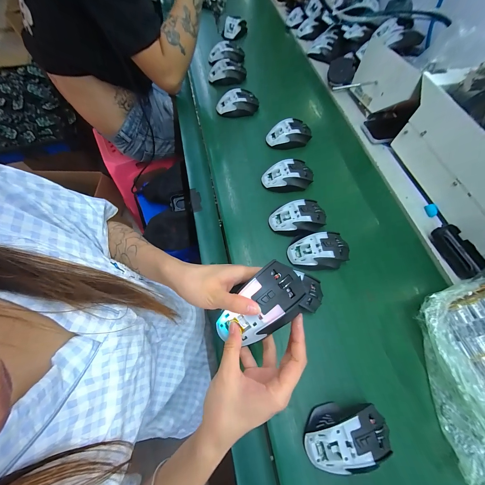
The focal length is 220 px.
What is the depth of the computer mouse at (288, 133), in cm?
54.6
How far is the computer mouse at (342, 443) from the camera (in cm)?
29.5
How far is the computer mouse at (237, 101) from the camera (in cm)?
59.6
